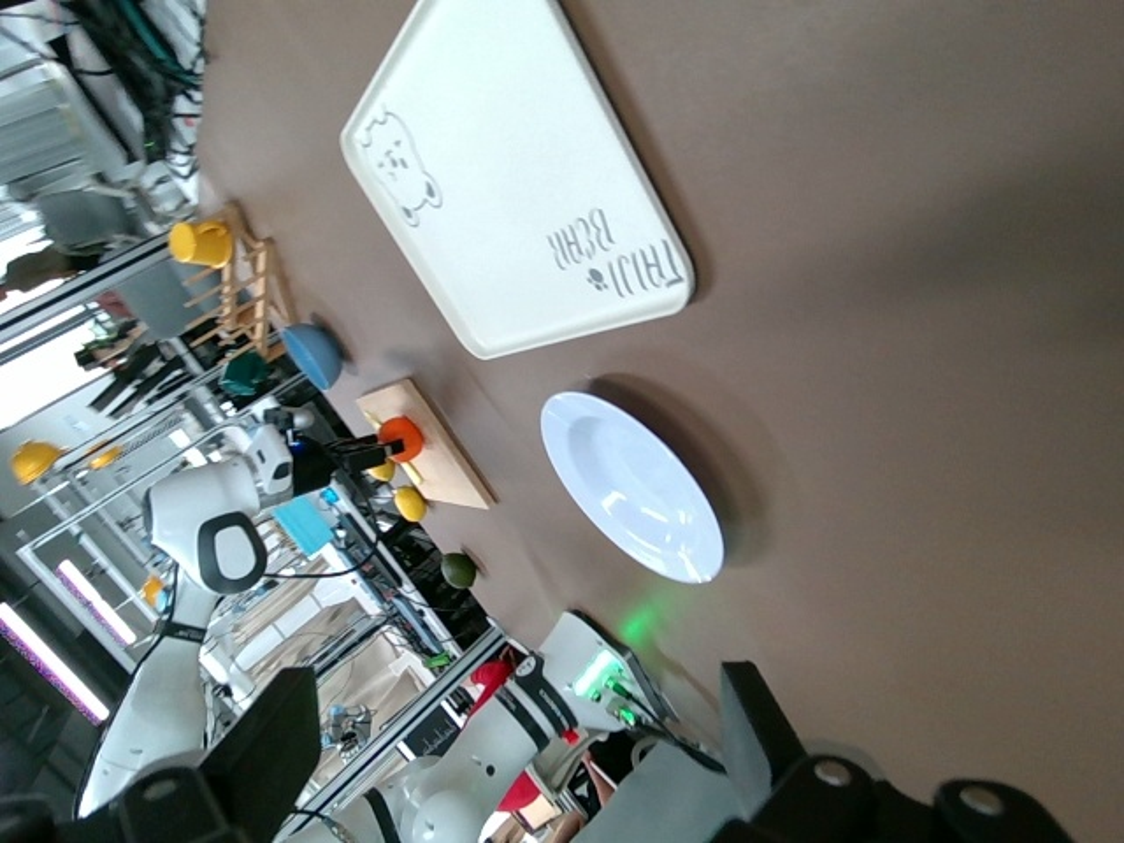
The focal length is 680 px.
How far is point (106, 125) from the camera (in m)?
1.296
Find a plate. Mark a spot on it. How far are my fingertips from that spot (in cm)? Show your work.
Where the fingertips would meet: pixel (521, 671), depth ≈ 16.4 cm
Plate: pixel (629, 483), depth ≈ 67.6 cm
Forward = object depth − fingertip depth = 67.6 − 16.4 = 51.2 cm
Right of the fingertips ≈ 7.4 cm
Down from the fingertips ≈ -0.1 cm
Total distance = √(forward² + right² + down²) = √(51.2² + 7.4² + (-0.1)²) = 51.7 cm
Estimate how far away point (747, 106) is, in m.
0.345
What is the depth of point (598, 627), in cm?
107.3
